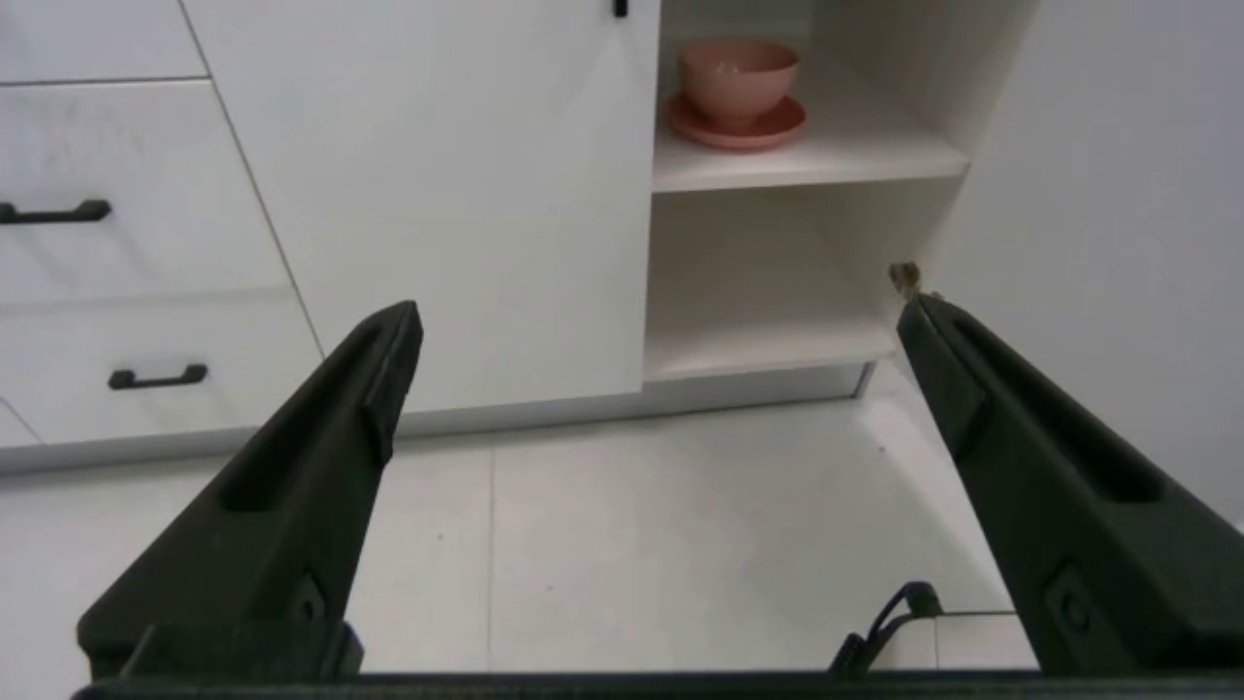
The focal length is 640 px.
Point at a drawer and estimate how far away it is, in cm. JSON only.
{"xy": [127, 144], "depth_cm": 58.0}
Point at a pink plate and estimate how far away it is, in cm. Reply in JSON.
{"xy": [774, 127], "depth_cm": 75.6}
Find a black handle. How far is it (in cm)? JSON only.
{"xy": [92, 210], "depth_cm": 60.1}
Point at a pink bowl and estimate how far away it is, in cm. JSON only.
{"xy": [720, 80], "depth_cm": 72.9}
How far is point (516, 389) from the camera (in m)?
0.833
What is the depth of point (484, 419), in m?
0.931
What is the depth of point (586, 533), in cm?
83.0
